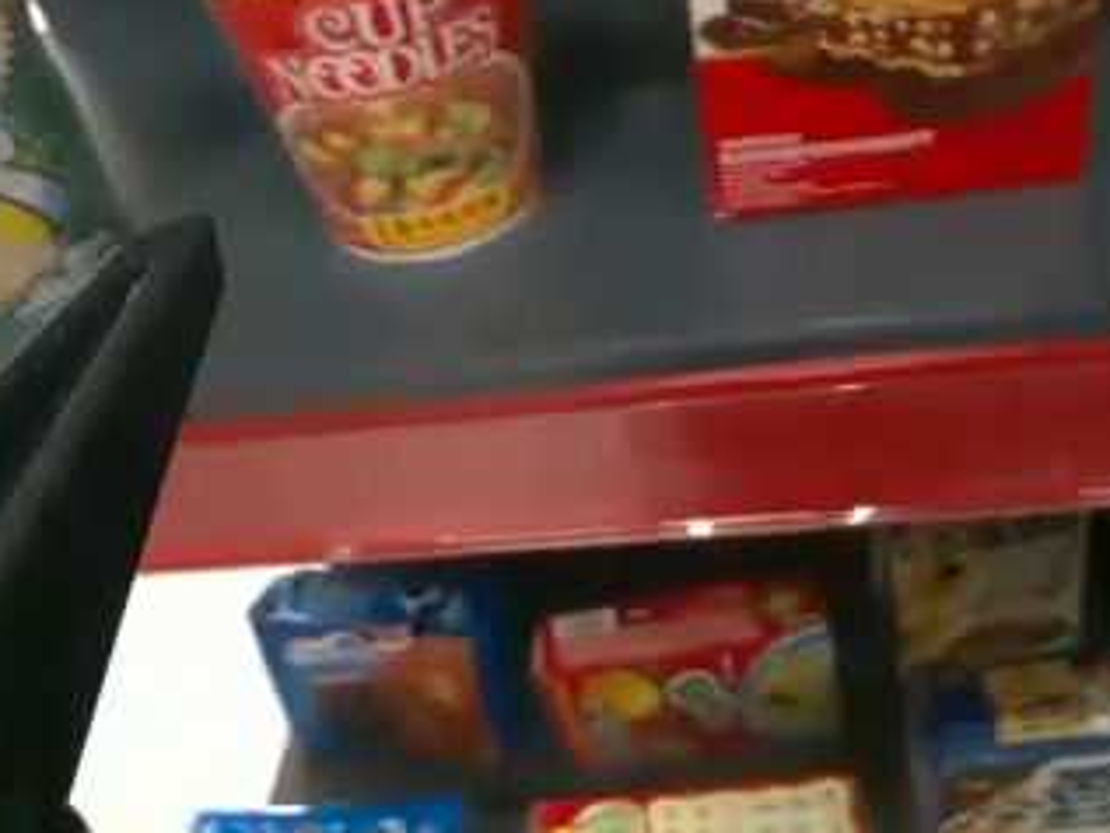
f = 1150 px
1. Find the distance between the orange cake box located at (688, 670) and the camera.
approximately 0.596 meters
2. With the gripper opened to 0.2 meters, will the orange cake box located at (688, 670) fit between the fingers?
yes
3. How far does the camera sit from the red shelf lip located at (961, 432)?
approximately 0.267 meters
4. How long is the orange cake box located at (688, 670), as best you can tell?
approximately 0.151 meters
